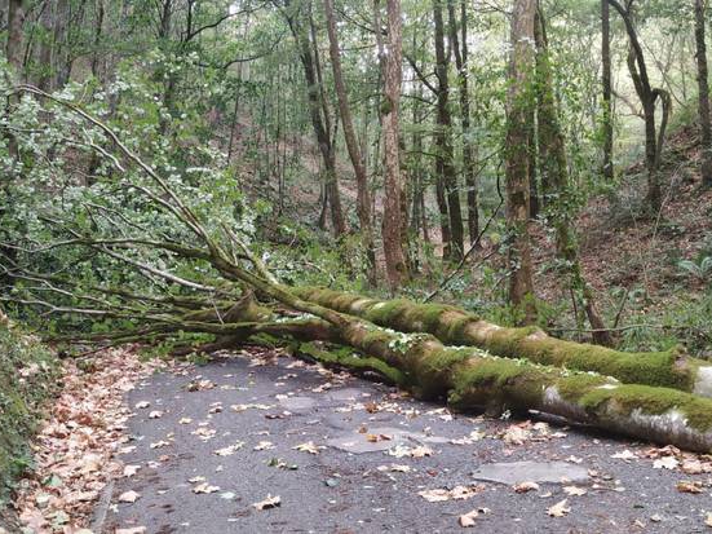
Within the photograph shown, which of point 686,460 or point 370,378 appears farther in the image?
point 370,378

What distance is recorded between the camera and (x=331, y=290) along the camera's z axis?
1124 centimetres

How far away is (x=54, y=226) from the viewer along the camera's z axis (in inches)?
425

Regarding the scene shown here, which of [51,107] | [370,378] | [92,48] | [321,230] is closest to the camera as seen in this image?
[370,378]

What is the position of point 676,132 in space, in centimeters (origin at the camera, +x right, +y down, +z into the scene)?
(1087, -456, 2259)

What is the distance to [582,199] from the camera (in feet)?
32.1

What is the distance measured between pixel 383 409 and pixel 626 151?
75.6 feet

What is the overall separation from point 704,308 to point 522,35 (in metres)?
4.74

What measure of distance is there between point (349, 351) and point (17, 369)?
13.1ft

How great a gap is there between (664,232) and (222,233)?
11.0m

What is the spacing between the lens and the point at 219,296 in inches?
439

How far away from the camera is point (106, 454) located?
574 cm

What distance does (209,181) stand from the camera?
12008mm

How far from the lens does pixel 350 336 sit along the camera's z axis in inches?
333

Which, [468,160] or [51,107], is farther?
[468,160]

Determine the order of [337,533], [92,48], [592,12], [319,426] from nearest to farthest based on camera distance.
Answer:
1. [337,533]
2. [319,426]
3. [92,48]
4. [592,12]

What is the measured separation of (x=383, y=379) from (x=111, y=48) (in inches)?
554

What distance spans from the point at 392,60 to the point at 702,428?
30.7ft

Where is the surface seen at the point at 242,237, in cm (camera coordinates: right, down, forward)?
(-201, -52, 1179)

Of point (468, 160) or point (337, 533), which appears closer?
point (337, 533)

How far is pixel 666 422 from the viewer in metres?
4.95

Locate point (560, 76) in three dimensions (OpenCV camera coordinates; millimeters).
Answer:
(2840, -2642, 9273)

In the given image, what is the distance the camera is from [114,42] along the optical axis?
18.8 meters
